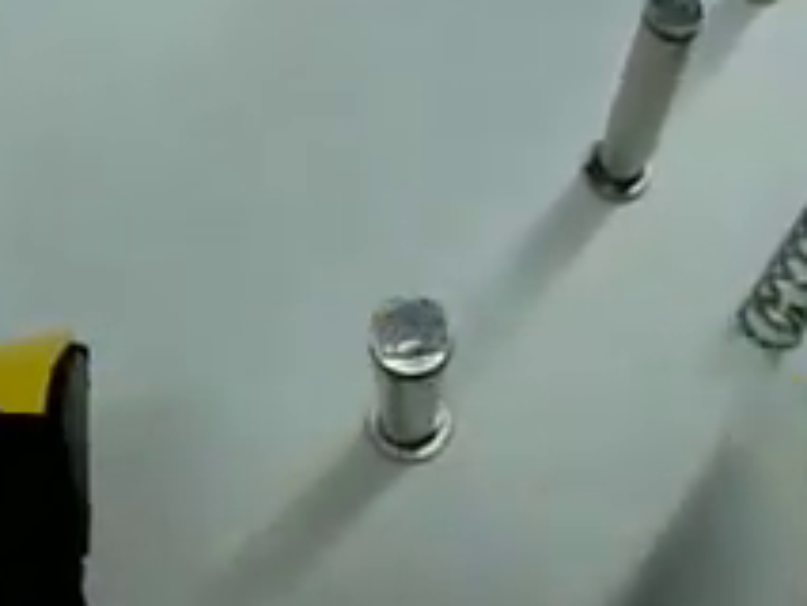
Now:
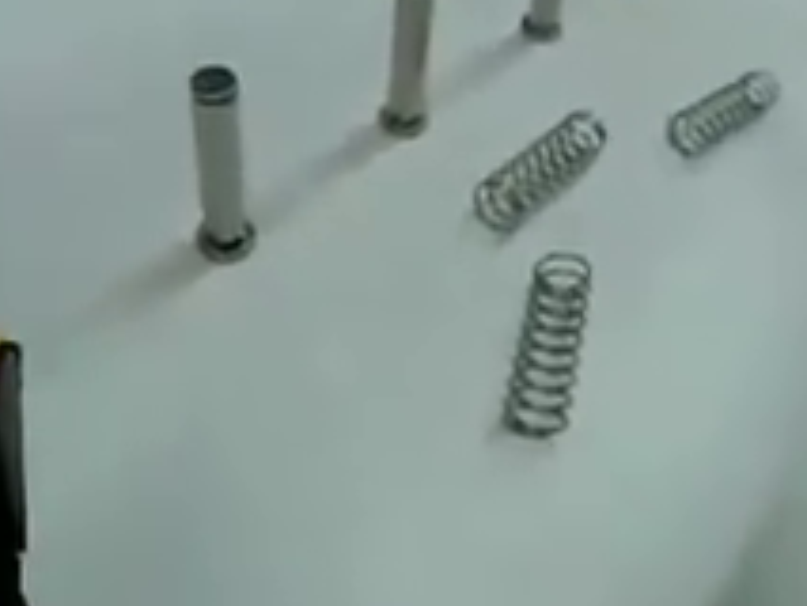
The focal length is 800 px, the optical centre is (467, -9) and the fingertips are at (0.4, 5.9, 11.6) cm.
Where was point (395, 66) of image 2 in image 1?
[623, 116]
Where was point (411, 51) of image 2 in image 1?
[649, 103]
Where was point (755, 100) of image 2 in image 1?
out of view
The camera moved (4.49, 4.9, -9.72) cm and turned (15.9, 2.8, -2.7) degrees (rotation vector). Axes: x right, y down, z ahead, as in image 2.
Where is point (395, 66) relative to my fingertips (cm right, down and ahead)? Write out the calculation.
Same point in image 1: (623, 116)
Lens distortion: small
With the camera's turn undone = (623, 116) rotated by (-15.9, -2.8, 2.7) degrees = (582, 365)
Shift in y = 365 - 66 = 299 px
Pixels from centre = 365 - (-9) = 374 px
Depth = (focal length · move down - pixels from centre · move ahead) / shift = (800 · 4.9 - 374 · (-9.72)) / 299 = (3920 - (-3635.28)) / 299 = 7555.28 / 299 = 25.3 cm
Right of the camera = (x - centre x) · depth / focal length = (395 - 467) · 25.3 / 800 = -2.3 cm
Down from the camera = (y - centre y) · depth / focal length = (66 - (-9)) · 25.3 / 800 = 2.4 cm
From the fingertips = (right, down, depth) - fingertips = (-2.3, 2.4, 25.3) - (0.4, 5.9, 11.6) = (-2.7, -3.5, 13.7) cm
Between the fingers? no
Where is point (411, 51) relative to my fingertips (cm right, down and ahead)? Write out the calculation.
Same point in image 1: (649, 103)
Lens distortion: small
With the camera's turn undone = (649, 103) rotated by (-15.9, -2.8, 2.7) degrees = (610, 351)
Shift in y = 351 - 51 = 300 px
Pixels from centre = 351 - (-9) = 360 px
Depth = (focal length · move down - pixels from centre · move ahead) / shift = (800 · 4.9 - 360 · (-9.72)) / 300 = (3920 - (-3499.2)) / 300 = 7419.2 / 300 = 24.7 cm
Right of the camera = (x - centre x) · depth / focal length = (411 - 467) · 24.7 / 800 = -1.7 cm
Down from the camera = (y - centre y) · depth / focal length = (51 - (-9)) · 24.7 / 800 = 1.9 cm
From the fingertips = (right, down, depth) - fingertips = (-1.7, 1.9, 24.7) - (0.4, 5.9, 11.6) = (-2.1, -4.0, 13.1) cm
Between the fingers? no
